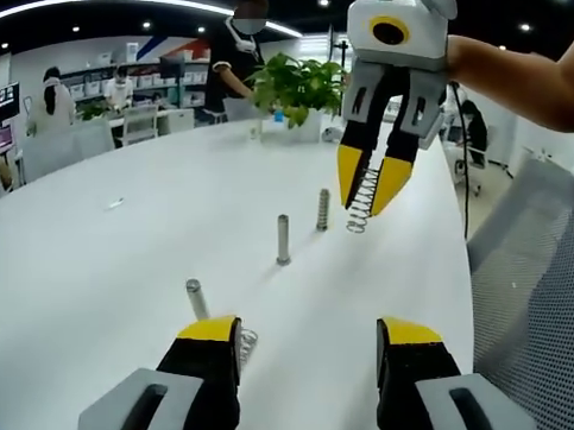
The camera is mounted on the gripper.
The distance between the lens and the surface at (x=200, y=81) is 3.96 m.
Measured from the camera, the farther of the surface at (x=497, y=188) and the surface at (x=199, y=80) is the surface at (x=199, y=80).
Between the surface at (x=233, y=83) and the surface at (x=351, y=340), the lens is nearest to the surface at (x=351, y=340).
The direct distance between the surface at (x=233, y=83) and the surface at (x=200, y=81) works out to 3.38 m.
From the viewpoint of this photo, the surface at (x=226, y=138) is 0.95 m away.
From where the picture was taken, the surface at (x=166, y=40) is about 3.60 m away.
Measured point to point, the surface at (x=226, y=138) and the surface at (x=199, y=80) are 3.93 m apart.
